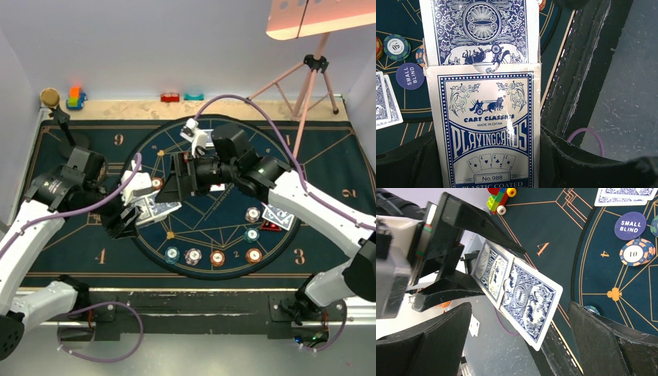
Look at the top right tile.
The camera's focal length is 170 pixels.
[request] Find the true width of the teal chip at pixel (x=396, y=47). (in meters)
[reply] 0.042 m
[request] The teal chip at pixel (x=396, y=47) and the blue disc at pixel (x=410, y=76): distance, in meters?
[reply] 0.052 m
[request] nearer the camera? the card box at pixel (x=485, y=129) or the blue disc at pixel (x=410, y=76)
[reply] the card box
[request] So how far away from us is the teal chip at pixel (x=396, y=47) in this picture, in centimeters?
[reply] 27.8 cm
